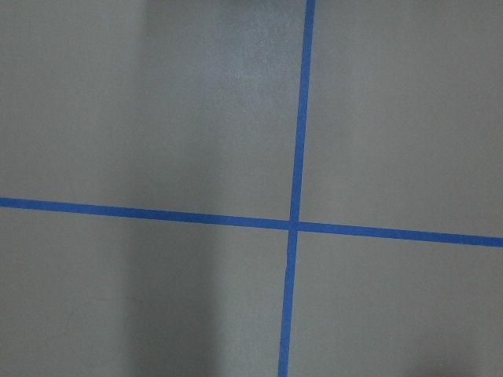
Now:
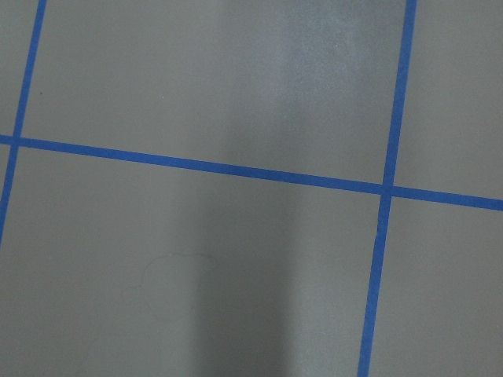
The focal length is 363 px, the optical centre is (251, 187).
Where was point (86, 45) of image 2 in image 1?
out of view
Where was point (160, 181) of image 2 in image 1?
[81, 229]
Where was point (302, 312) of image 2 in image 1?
[224, 344]
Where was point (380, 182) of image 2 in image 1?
[287, 219]
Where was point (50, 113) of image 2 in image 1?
out of view
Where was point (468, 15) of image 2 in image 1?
[354, 69]
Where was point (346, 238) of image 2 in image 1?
[260, 271]
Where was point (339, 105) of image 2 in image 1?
[249, 150]
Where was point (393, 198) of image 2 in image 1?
[299, 232]
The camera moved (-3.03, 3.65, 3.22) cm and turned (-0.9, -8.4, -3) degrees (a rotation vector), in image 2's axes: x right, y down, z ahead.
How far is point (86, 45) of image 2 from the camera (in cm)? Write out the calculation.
Same point in image 1: out of view, so can't triangulate
Depth by eye ~ 39.8 cm
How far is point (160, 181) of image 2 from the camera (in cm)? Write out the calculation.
Same point in image 1: (81, 229)
Lens distortion: small
Without the rotation = (81, 229) rotated by (0.9, 8.4, 3) degrees = (141, 214)
Shift in y = 214 - 181 = 33 px
Pixels from centre = 214 - 187 = 27 px
Depth = (focal length * move down - pixels from centre * move ahead) / shift = (363 * 3.65 - 27 * 3.22) / 33 = (1324.95 - 86.94) / 33 = 1238.01 / 33 = 37.5 cm
